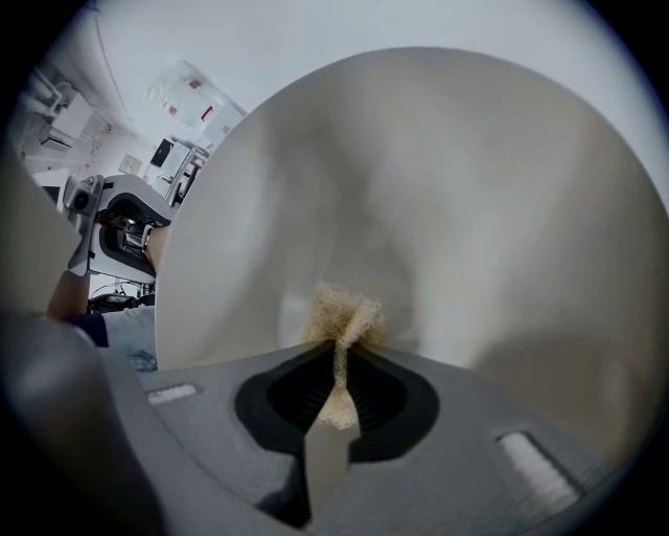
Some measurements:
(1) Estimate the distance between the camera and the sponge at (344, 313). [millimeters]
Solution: Depth: 112 mm.
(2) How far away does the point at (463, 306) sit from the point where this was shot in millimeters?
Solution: About 84 mm.
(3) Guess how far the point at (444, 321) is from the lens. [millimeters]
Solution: The depth is 88 mm.
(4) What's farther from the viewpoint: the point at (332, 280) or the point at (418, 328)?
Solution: The point at (332, 280), I'd say.
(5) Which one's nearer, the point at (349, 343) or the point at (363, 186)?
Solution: The point at (349, 343), I think.
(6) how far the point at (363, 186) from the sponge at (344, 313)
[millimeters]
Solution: roughly 106 mm
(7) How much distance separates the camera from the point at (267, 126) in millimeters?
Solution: It's about 99 mm away.
